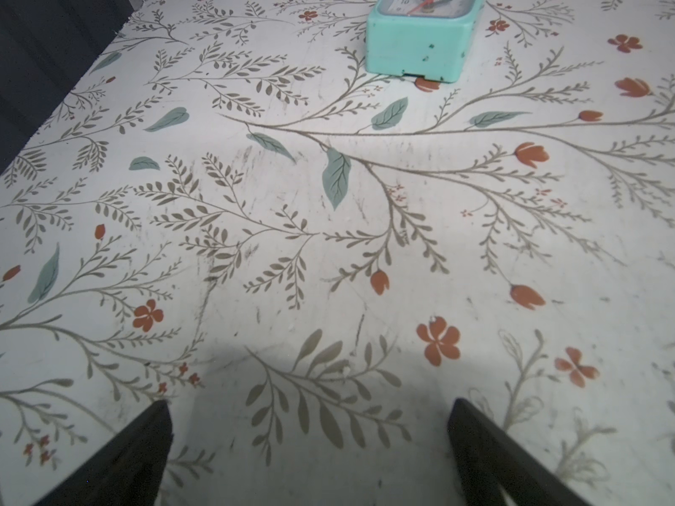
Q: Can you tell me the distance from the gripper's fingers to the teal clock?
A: 19.0 cm
